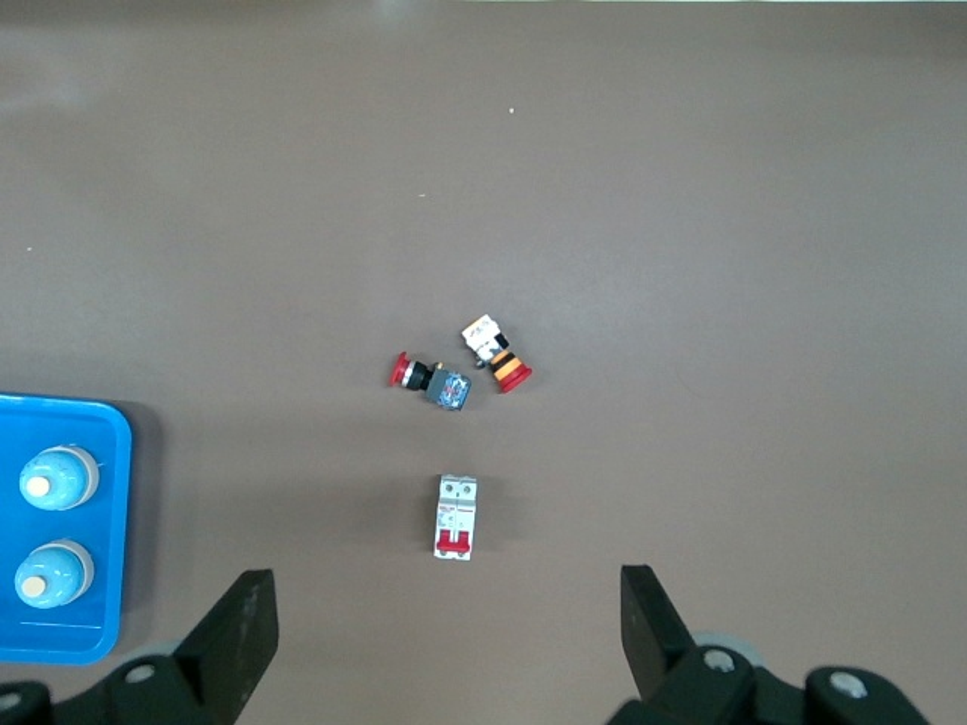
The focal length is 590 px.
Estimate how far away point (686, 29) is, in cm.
60.8
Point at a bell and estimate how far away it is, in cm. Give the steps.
Location: (56, 478)
Endpoints: (59, 446), (59, 511)
Size in the image = 511 - 446 = 65 px
Real size ≈ 6.4 cm
Depth = focal length · real size / size in the image = 590 · 6.4 / 65 = 58.1 cm
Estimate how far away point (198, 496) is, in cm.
60.6
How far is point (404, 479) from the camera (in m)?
0.611
